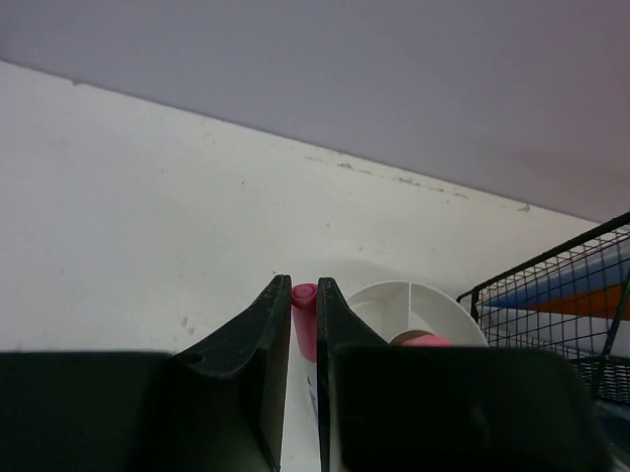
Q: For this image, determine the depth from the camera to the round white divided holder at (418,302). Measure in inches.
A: 13.0 in
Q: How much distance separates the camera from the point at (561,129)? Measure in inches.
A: 14.7 in
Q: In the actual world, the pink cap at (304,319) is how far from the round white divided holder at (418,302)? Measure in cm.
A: 20.4 cm
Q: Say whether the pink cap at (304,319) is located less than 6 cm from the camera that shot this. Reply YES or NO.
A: NO
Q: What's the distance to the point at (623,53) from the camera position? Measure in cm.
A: 29.5 cm
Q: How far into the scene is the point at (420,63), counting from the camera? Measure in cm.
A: 34.1 cm
